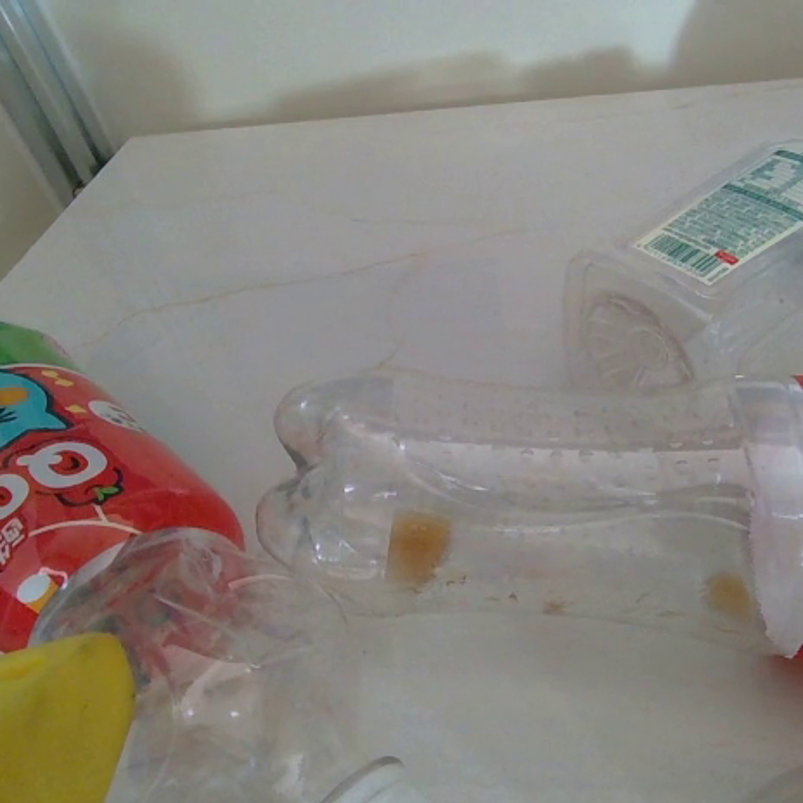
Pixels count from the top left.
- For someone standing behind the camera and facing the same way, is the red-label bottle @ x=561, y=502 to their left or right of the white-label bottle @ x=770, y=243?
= left
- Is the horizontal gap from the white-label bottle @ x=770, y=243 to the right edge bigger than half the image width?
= no
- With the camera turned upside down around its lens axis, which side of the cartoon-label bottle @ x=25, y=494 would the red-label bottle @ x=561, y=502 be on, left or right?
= left
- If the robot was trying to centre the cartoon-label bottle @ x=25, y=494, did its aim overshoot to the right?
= yes
